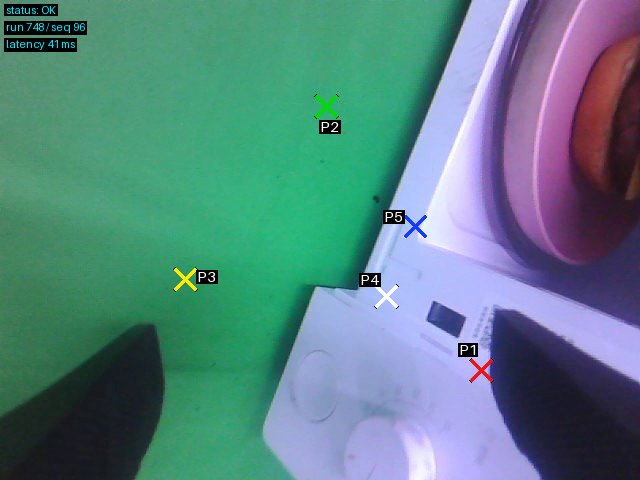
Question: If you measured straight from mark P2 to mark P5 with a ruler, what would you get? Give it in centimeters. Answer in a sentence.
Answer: distance from mark P2 to mark P5 is roughly 8.6 centimetres

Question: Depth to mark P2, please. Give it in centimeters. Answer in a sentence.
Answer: The scene depth at mark P2 is 28.0 centimetres.

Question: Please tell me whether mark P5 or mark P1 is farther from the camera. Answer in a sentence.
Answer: For mark P5 versus mark P1, the deeper object is mark P5.

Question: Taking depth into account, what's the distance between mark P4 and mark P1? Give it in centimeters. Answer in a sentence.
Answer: In the real scene, mark P4 and mark P1 are separated by 6.0 centimetres, point to point.

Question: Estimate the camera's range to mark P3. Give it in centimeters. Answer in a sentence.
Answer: Mark P3 is at a depth of 25.5 centimetres.

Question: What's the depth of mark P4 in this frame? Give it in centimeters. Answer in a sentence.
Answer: The range from the camera to mark P4 is 24.9 centimetres.

